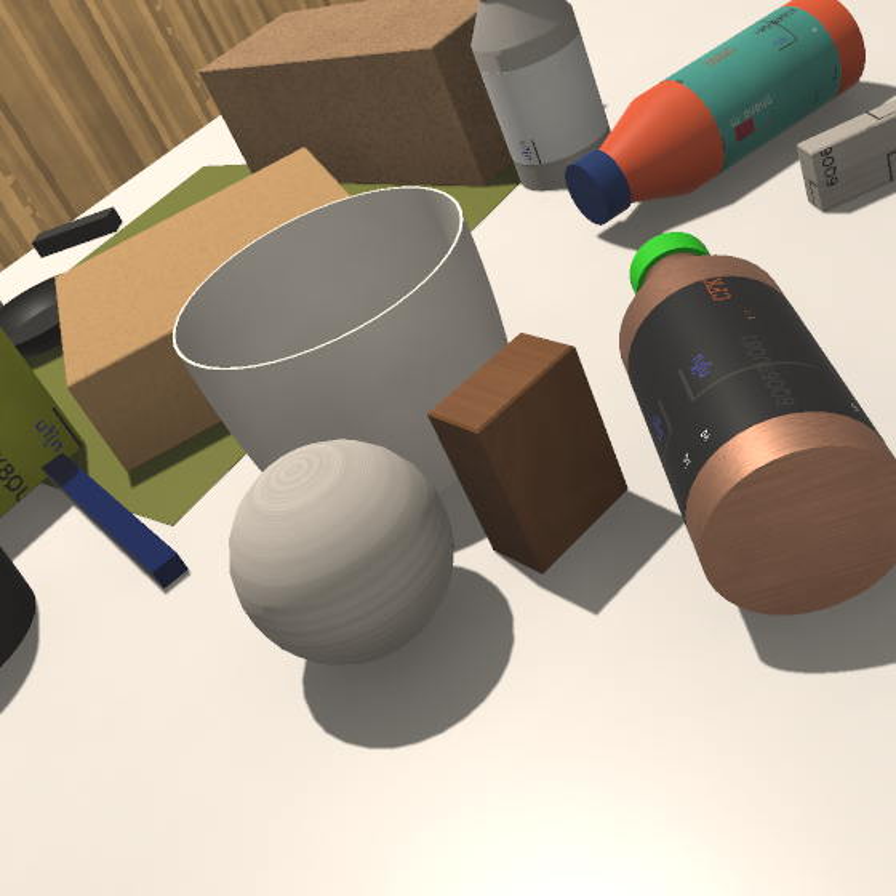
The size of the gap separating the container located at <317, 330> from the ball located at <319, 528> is 1.8 centimetres.
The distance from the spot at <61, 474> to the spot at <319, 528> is 24.1 centimetres.
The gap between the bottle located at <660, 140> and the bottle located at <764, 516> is 8.0 centimetres.
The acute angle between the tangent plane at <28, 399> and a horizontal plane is 90 deg.
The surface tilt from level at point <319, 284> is 87 deg.
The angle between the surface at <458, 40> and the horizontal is 89 deg.
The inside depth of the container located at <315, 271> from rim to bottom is 7.3 centimetres.
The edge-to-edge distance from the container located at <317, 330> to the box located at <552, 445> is 3.4 centimetres.
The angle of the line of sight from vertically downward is 56 deg.
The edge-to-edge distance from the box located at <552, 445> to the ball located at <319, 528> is 0.9 centimetres.
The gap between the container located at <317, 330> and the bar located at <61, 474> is 4.4 centimetres.
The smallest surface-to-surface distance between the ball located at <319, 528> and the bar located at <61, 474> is 7.2 centimetres.
